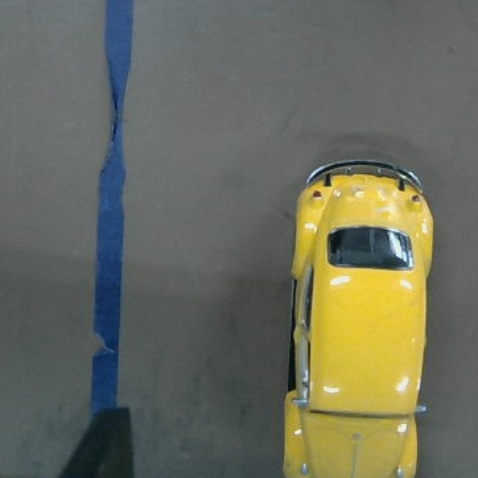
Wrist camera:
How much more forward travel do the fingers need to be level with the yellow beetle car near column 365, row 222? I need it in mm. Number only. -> 44
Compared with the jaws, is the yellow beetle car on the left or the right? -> right
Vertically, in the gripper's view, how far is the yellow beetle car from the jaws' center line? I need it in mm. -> 48 up
